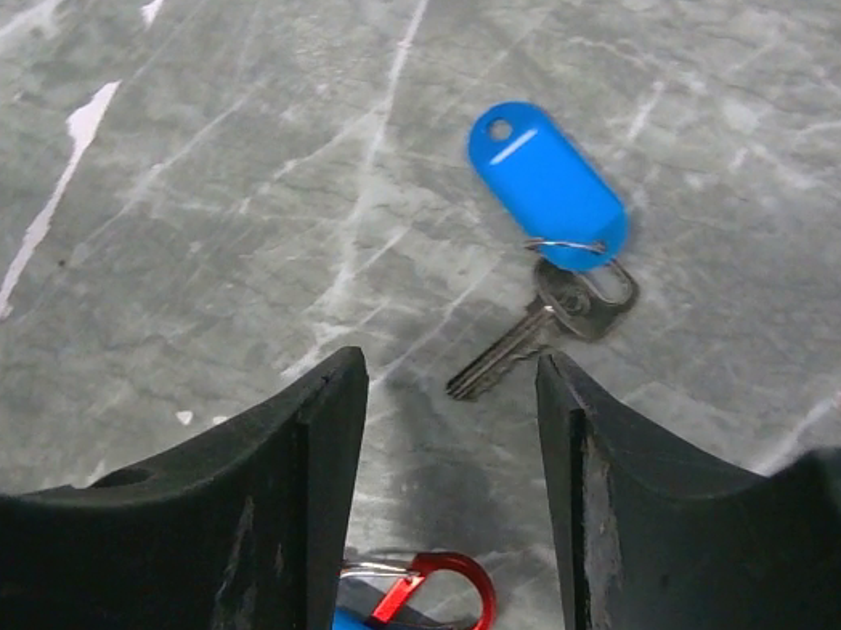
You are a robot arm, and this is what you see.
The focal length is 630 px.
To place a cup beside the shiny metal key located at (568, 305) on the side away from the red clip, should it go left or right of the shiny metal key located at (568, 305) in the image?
right

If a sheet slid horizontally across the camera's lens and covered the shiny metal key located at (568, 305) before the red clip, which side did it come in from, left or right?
right

